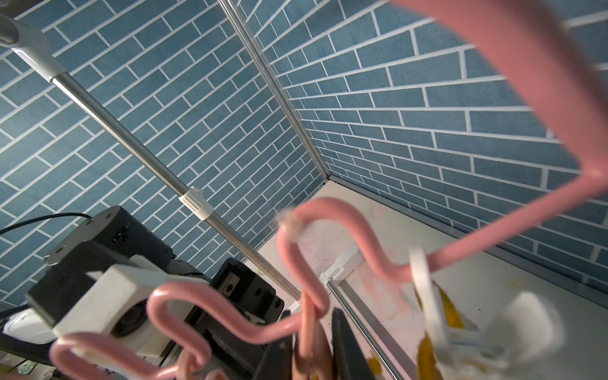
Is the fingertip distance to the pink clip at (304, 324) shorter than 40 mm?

Yes.

